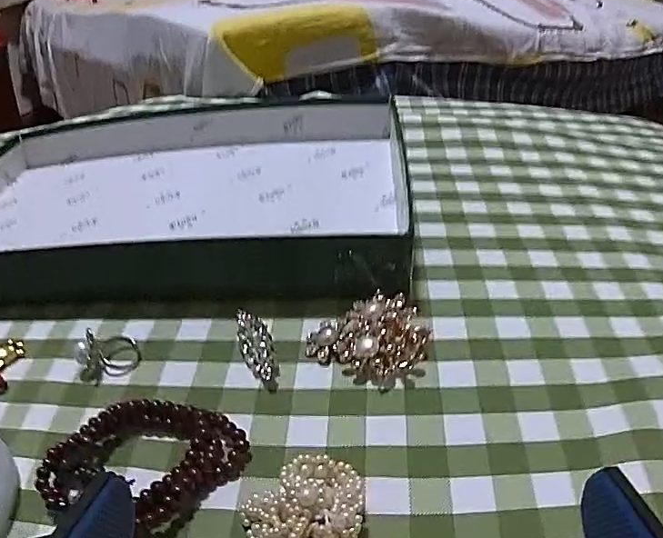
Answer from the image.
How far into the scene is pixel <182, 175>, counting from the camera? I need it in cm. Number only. 39.4
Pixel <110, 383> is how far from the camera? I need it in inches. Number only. 8.8
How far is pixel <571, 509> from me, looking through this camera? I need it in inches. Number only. 6.3
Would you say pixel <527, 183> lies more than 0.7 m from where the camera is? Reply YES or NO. NO
